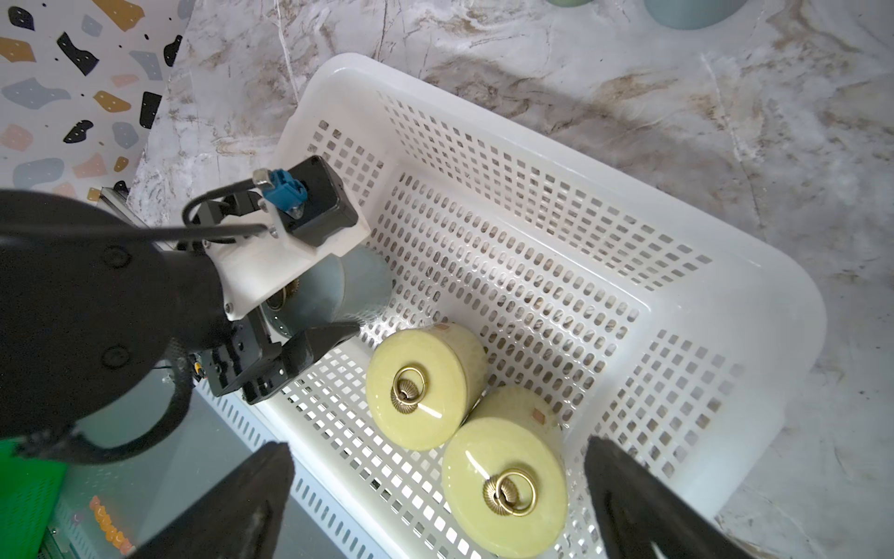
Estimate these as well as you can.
Question: Checking alignment with the basket near (x=579, y=169): does the arm go left or right?
A: right
B: left
Answer: A

Question: How far ahead along the tool axis is the basket near (x=579, y=169) from the TCP?
A: 53 millimetres
B: 125 millimetres
C: 81 millimetres
D: 192 millimetres
Answer: B

Question: Are my finger tips less than 100 millimetres off from the tea canister near (x=350, y=286)?
A: Yes
B: No
Answer: B

Question: Report the basket near (x=579, y=169)'s offset above or below the gripper's aim line in the gripper's frame.
A: 59 millimetres down
B: 59 millimetres up
Answer: B

